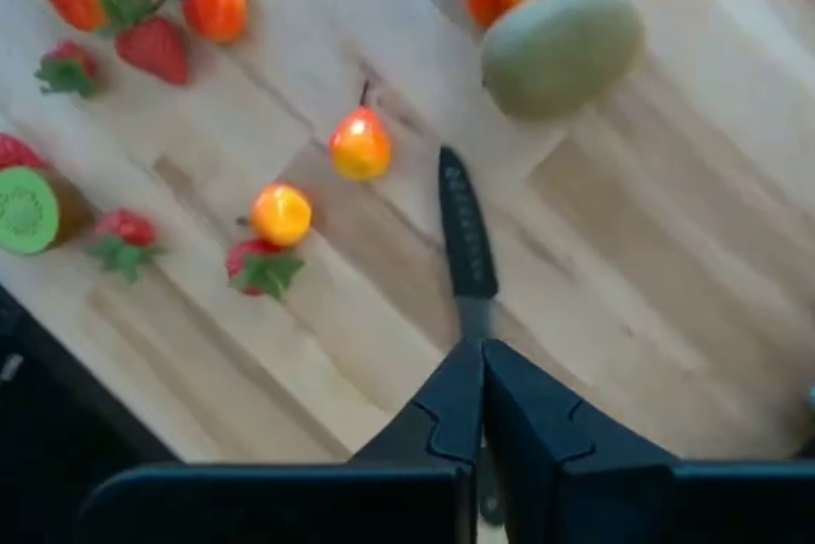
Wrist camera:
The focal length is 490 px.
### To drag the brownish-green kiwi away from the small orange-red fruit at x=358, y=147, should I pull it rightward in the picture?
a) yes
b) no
a)

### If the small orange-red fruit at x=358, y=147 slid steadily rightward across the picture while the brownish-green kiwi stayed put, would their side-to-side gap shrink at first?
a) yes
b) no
a)

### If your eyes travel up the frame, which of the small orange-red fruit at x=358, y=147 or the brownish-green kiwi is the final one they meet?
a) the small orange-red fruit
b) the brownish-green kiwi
b)

